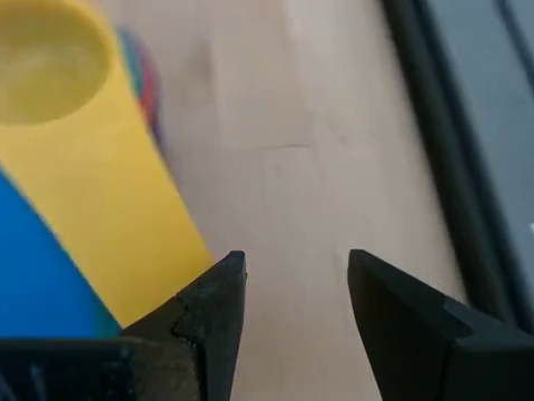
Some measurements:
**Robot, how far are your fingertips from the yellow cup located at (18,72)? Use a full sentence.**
The separation between the fingertips and the yellow cup located at (18,72) measures 10.7 centimetres.

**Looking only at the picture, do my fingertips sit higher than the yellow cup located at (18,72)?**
No.

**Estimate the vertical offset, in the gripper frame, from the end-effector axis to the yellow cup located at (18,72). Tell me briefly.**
It's 5.4 centimetres up.

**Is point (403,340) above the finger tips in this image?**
No.

